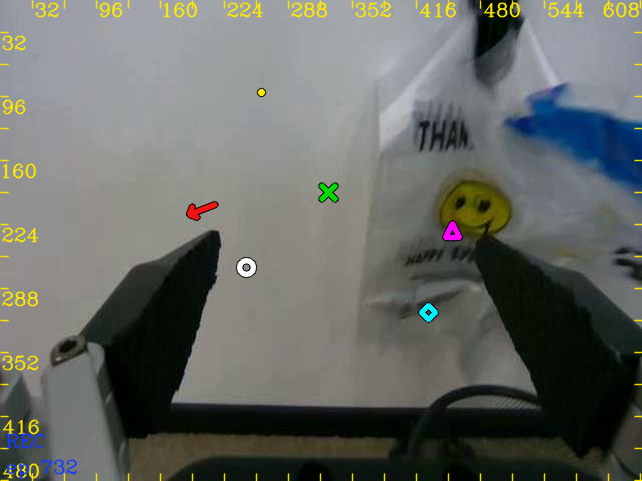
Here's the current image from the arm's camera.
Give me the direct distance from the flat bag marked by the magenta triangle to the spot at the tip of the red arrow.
40.6 centimetres.
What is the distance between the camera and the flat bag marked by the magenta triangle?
50.2 centimetres.
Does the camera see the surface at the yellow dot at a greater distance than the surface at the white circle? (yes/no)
No.
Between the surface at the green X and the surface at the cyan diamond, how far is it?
21.1 centimetres.
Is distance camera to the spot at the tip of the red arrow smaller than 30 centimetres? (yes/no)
No.
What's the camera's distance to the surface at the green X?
50.2 centimetres.
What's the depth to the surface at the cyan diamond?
51.4 centimetres.
